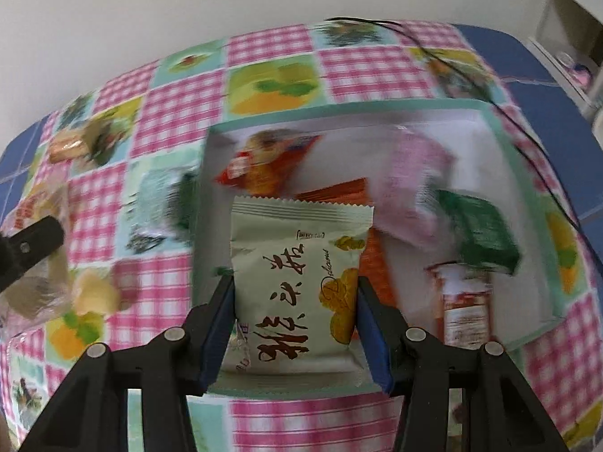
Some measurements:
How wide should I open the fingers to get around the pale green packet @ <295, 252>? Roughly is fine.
about 0.05 meters
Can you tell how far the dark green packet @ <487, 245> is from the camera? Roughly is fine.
about 0.14 meters
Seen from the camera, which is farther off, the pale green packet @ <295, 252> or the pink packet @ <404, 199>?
the pink packet
